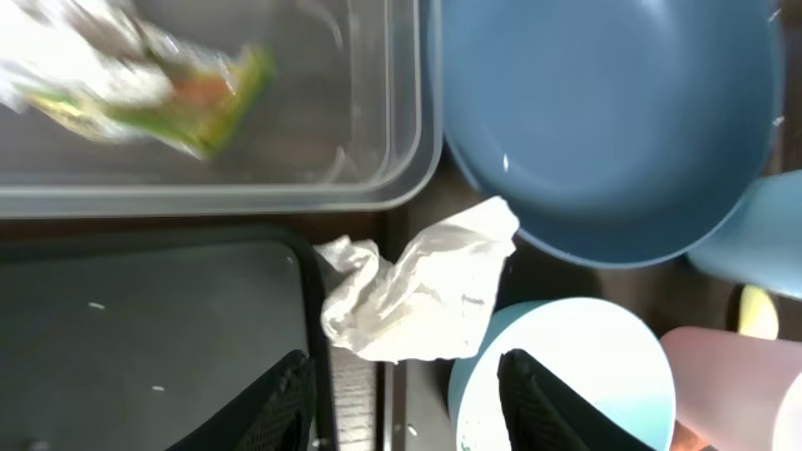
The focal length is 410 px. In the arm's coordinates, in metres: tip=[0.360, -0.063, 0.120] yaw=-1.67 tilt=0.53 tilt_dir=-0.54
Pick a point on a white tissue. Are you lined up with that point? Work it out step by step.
White tissue: pixel (407, 311)
Spot straight below the gripper: (359, 316)
Gap right in the picture: about 0.016 m
Gap up in the picture: about 0.005 m
Picture right, in the arm's axes = (cos(yaw), sin(yaw)) = (cos(-1.67), sin(-1.67)) = (-0.099, -0.995)
Picture up, in the arm's axes = (-sin(yaw), cos(yaw)) = (0.995, -0.099)
Move = gap right * picture right + gap up * picture up = 0.016 * (-0.099, -0.995) + 0.005 * (0.995, -0.099) = (0.003, -0.016) m
Goal = tip + move = (0.360, -0.063) + (0.003, -0.016) = (0.363, -0.079) m
Length of the move = sqrt(0.003^2 + (-0.016)^2) = 0.016 m
Lined up (within 0.02 m)? 0.016 < 0.02, so yes
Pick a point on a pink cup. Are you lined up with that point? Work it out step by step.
Pink cup: pixel (736, 371)
Spot straight below the gripper: (359, 316)
Gap right in the picture: about 0.192 m
Gap up in the picture: about -0.035 m
Picture right, in the arm's axes = (cos(yaw), sin(yaw)) = (cos(-1.67), sin(-1.67)) = (-0.099, -0.995)
Picture up, in the arm's axes = (-sin(yaw), cos(yaw)) = (0.995, -0.099)
Move = gap right * picture right + gap up * picture up = 0.192 * (-0.099, -0.995) + (-0.035) * (0.995, -0.099) = (-0.054, -0.188) m
Goal = tip + move = (0.360, -0.063) + (-0.054, -0.188) = (0.306, -0.251) m
Length of the move = sqrt((-0.054)^2 + (-0.188)^2) = 0.196 m
Lined up (within 0.02 m)? 0.196 >= 0.02, so no
